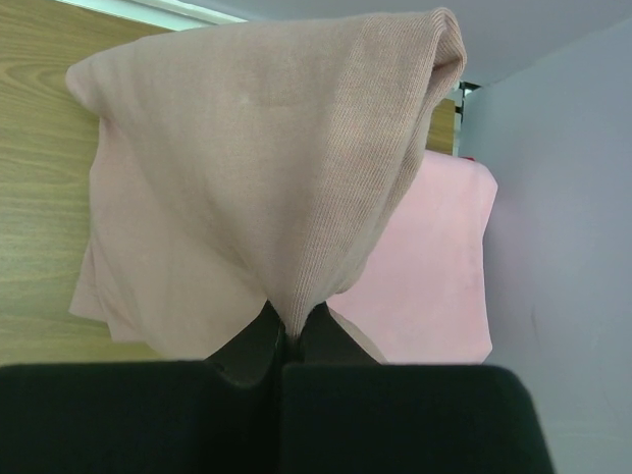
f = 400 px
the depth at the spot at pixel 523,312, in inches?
15.3 inches

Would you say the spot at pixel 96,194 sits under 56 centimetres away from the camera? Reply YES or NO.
YES

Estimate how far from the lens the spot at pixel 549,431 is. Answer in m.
0.347 metres

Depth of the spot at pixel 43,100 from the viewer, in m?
0.305 metres

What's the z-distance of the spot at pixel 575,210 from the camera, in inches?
13.7 inches

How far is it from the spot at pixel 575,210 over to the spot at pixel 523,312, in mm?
108 millimetres

